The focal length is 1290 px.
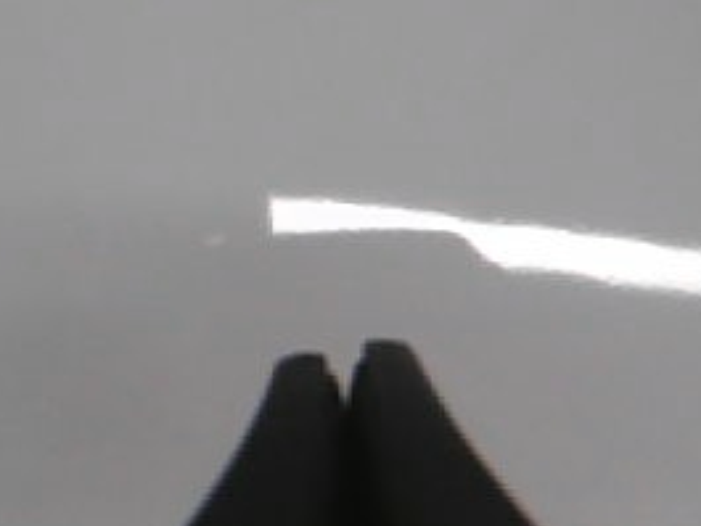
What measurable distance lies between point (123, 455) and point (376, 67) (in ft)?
0.23

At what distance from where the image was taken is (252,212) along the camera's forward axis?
0.20 metres

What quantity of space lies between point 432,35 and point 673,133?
0.04 meters

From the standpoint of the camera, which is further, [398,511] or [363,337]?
[363,337]

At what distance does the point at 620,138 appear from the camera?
0.646 feet

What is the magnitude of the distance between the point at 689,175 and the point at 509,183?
2.7 cm

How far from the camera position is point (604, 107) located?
19.7 centimetres

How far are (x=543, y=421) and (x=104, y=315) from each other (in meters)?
0.07

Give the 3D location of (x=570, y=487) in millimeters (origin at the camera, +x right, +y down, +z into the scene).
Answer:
(32, 33, 198)

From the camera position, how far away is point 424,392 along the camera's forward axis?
105mm

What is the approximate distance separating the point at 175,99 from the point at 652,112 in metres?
0.07

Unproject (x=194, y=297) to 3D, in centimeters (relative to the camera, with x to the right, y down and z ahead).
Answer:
(-2.4, 0.5, 19.8)

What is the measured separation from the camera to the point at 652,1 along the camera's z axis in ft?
0.64

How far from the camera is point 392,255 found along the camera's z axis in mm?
198

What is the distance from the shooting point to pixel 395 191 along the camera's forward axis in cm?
19.8

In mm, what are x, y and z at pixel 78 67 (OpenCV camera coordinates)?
(-42, -30, 196)

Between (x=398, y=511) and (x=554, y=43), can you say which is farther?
(x=554, y=43)

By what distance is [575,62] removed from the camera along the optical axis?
7.74 inches

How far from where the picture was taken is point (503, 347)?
0.20 m

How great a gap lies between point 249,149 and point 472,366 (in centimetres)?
4.7
